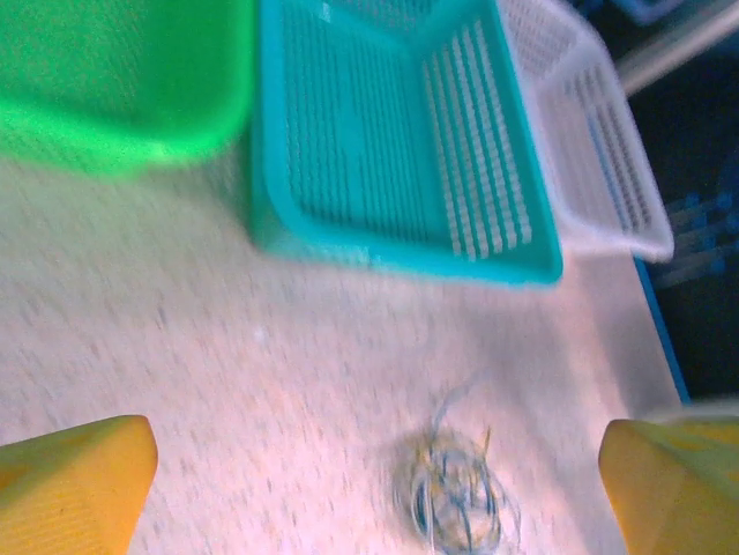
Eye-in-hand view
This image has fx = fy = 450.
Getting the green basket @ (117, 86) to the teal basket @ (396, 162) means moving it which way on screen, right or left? right
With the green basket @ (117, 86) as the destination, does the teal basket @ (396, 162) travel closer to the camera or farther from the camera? closer
